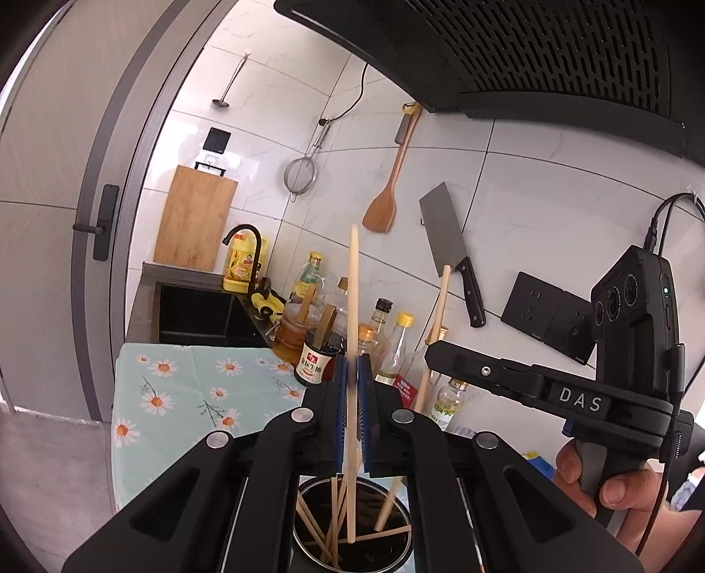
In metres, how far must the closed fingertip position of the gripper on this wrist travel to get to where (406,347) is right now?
0.44

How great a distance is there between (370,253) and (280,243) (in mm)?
527

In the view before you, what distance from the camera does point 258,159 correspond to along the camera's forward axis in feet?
3.00

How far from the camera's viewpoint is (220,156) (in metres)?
0.82

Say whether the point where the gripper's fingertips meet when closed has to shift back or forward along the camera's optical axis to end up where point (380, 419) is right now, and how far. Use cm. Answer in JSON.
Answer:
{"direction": "back", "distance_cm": 5.0}

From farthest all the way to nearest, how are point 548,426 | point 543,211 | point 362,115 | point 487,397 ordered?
1. point 362,115
2. point 487,397
3. point 543,211
4. point 548,426

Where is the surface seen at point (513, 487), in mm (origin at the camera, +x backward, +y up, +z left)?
(-49, -51, -42)

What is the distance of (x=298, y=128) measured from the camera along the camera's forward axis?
948mm

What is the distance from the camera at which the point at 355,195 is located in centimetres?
73.7

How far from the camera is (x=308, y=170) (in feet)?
2.98

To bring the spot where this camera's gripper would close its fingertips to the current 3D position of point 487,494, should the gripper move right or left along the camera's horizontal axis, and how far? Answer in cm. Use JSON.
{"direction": "right", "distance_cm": 3.2}

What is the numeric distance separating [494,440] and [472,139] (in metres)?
0.59

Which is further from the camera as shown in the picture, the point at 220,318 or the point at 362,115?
the point at 220,318

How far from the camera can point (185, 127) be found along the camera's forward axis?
694 millimetres

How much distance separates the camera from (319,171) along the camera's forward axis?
0.91m

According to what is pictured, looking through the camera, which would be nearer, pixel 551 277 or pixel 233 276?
pixel 551 277

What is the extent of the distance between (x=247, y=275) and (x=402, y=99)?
0.82 metres

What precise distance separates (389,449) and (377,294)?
572mm

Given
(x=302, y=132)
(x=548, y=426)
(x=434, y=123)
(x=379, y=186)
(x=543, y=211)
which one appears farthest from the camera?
(x=302, y=132)

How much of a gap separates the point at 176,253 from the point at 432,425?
1049 millimetres

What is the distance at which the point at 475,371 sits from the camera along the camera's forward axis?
0.447ft

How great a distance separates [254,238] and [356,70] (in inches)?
32.54

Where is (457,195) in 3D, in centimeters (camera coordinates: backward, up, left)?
(-49.6, 20.0, -20.7)

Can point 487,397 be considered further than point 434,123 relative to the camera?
No

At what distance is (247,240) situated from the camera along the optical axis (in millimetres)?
971

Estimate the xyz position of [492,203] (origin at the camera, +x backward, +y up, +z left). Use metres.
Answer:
(-0.437, 0.169, -0.255)

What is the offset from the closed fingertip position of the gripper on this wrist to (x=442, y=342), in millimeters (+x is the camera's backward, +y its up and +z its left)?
(-28, 6, -54)
